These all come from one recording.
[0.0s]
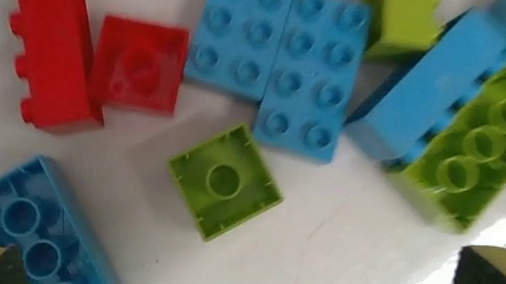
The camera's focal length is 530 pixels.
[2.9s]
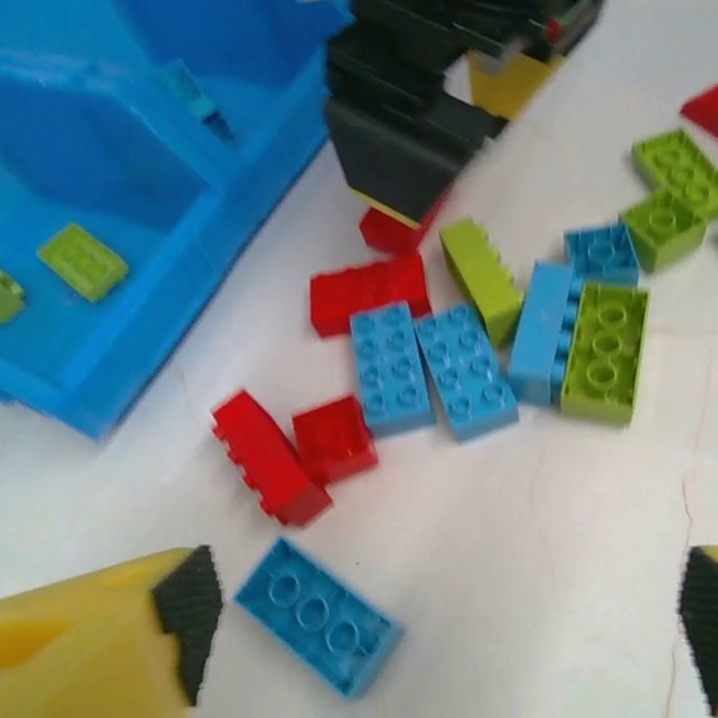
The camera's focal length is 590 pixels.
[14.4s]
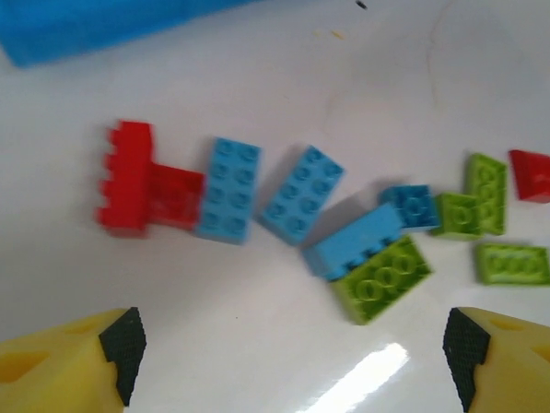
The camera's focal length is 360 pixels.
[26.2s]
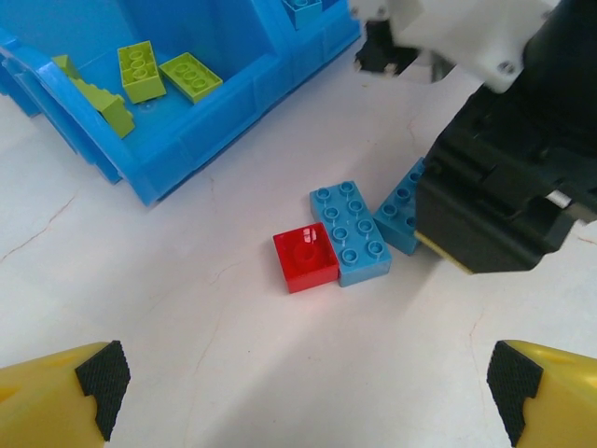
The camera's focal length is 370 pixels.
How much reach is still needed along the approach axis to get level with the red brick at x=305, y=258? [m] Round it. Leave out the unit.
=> 0.11
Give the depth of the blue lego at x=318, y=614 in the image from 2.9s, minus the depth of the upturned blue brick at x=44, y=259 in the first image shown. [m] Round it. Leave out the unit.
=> 0.06
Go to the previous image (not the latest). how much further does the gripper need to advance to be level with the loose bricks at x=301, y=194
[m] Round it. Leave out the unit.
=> 0.14
